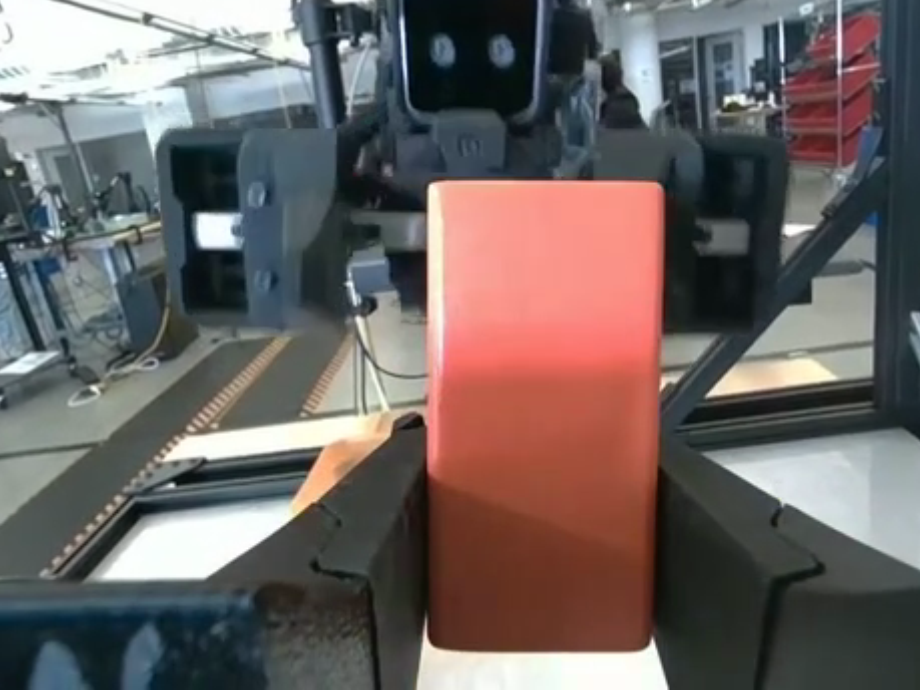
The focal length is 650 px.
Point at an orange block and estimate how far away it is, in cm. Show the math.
Location: (548, 247)
Edges: (540, 649), (546, 180)
Apparent size = √((546 - 540)² + (649 - 180)²) = 469 px
Physical size ≈ 6.1 cm
Depth = focal length · physical size / apparent size = 650 · 6.1 / 469 = 8.5 cm
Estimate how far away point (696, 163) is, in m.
0.178
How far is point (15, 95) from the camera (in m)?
4.406
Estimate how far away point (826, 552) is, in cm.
6.3
